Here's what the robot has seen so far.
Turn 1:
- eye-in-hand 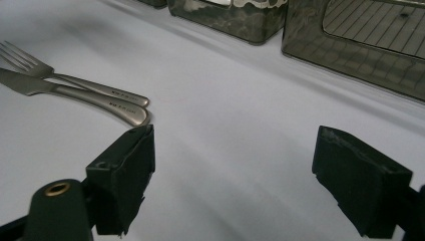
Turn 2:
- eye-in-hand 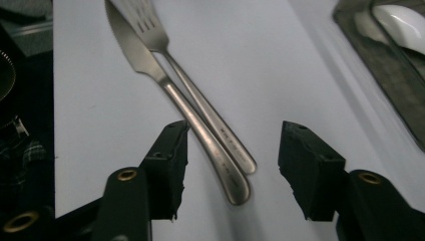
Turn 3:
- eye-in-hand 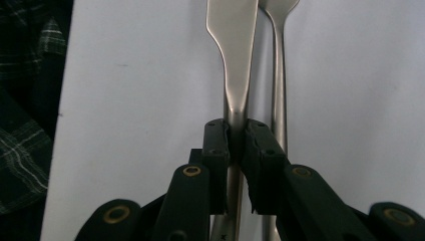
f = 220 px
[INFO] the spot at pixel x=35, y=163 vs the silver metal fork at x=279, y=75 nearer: The silver metal fork at x=279, y=75.
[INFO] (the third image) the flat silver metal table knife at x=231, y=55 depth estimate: 9cm.
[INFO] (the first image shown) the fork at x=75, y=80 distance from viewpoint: 22cm.
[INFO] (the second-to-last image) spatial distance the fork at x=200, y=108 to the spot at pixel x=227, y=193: 7cm.
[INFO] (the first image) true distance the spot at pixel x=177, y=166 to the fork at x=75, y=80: 16cm.
